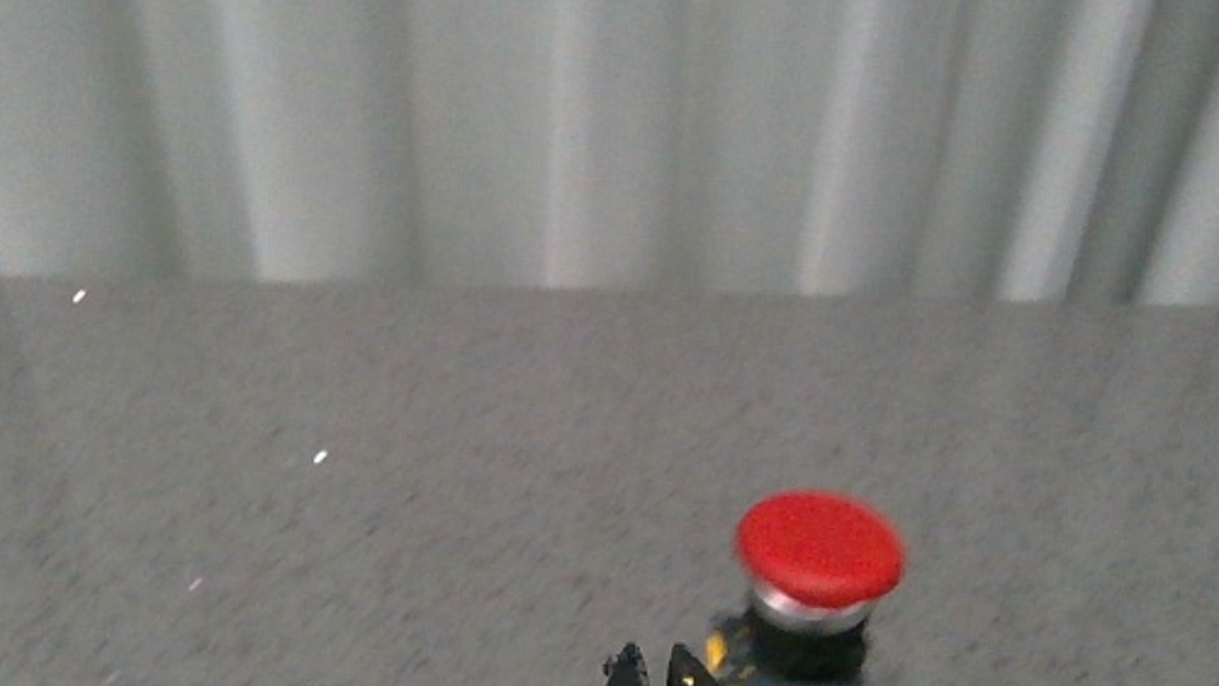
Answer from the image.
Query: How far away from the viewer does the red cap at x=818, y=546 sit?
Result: 22.4 centimeters
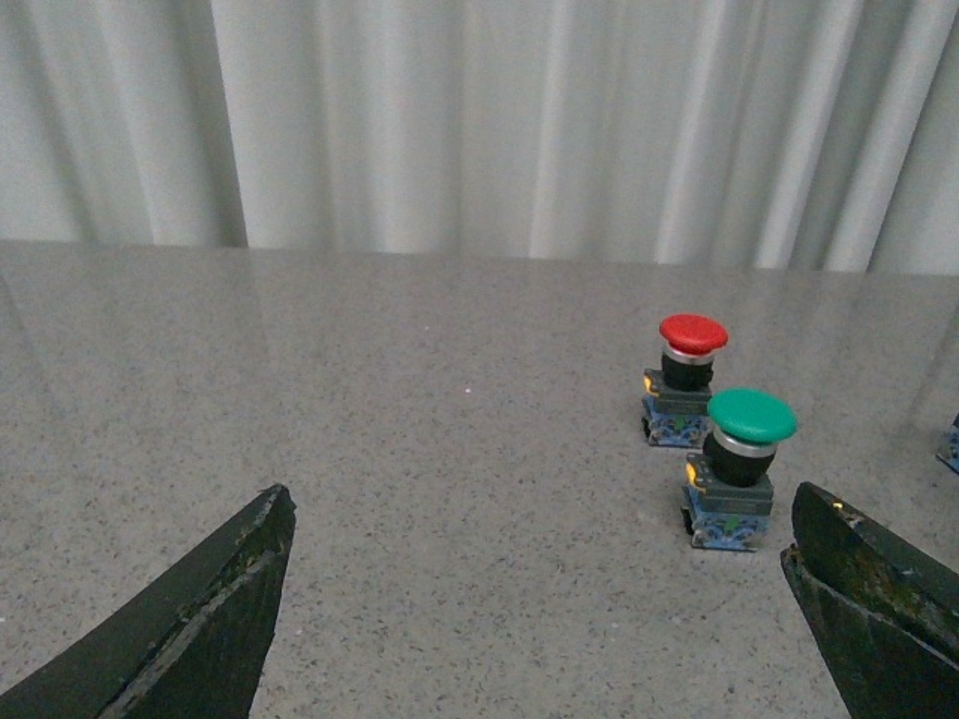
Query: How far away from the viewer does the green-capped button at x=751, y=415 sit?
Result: 26.4 centimeters
